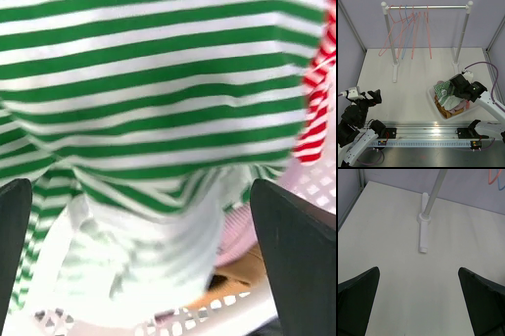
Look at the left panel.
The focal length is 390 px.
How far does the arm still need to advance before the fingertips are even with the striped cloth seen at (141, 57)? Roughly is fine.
3 centimetres or so.
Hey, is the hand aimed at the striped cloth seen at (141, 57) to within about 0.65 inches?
no
